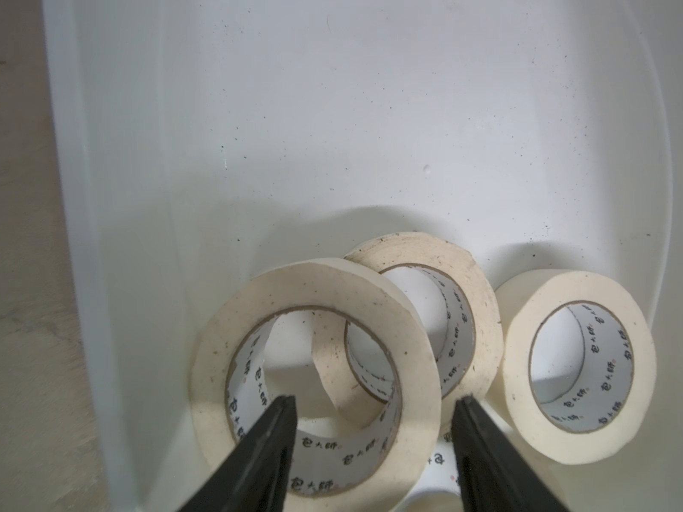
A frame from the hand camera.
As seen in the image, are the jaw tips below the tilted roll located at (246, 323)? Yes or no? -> Yes
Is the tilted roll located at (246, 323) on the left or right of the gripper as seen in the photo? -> left
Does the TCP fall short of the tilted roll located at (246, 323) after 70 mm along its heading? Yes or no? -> No
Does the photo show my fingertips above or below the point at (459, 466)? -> Above
